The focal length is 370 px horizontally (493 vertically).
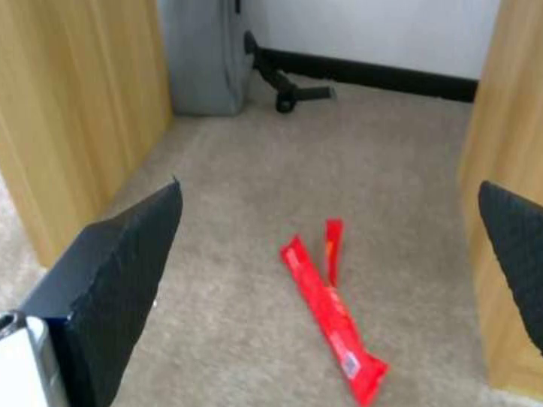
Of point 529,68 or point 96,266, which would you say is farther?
point 529,68

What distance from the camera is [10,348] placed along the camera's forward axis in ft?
0.23

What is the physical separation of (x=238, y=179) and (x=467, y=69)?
0.66m

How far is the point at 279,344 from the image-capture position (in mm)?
530

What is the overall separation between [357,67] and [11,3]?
772 millimetres

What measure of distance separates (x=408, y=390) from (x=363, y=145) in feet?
1.55

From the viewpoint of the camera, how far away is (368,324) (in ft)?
1.81

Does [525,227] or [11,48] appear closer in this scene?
[525,227]

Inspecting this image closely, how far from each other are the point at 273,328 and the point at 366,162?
39.6cm

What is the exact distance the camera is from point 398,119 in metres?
0.93

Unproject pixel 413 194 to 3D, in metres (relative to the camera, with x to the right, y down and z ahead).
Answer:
(0.297, -0.015, 0.742)

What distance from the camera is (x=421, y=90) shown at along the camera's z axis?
0.98 meters

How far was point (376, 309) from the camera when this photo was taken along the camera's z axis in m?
0.57

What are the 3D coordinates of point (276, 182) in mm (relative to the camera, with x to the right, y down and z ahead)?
(10, -34, 763)

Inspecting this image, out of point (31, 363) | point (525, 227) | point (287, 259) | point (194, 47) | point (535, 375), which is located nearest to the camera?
point (31, 363)

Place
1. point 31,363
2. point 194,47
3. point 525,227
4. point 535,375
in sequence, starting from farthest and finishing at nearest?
1. point 194,47
2. point 535,375
3. point 525,227
4. point 31,363

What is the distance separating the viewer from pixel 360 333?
54.0cm

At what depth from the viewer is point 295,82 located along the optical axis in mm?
1025

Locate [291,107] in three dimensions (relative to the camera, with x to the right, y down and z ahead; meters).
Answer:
(0.051, -0.186, 0.939)

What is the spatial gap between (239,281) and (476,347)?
37.2 cm

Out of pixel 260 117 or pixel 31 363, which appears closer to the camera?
pixel 31 363

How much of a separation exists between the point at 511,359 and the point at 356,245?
273 mm

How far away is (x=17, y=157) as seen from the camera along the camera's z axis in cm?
53.7
